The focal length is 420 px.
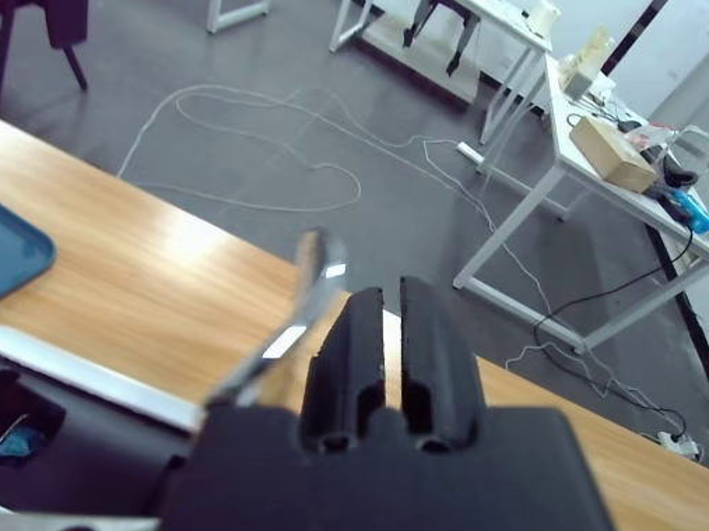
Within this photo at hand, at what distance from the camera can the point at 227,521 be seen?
0.147 ft

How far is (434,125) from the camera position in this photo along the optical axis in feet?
9.884

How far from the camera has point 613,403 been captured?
5.799 ft

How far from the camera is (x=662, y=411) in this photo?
1858 millimetres

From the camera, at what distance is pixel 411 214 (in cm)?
214.8

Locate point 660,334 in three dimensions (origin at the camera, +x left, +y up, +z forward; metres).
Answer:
(-1.837, -0.408, 2.335)

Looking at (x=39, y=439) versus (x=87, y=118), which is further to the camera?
(x=87, y=118)

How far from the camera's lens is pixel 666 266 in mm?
2911

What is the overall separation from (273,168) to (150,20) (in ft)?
4.005

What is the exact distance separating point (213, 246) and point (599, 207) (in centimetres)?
346.0

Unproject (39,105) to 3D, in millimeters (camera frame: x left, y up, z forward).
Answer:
(1169, 591, 1682)

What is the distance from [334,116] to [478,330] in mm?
1516

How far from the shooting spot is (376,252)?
1.836 metres

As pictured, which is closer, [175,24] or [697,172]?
[697,172]

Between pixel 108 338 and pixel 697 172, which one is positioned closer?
pixel 108 338

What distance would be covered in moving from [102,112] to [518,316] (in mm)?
1955

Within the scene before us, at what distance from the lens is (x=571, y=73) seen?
2.033 m

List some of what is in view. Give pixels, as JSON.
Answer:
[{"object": "silver lever", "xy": [283, 334]}]
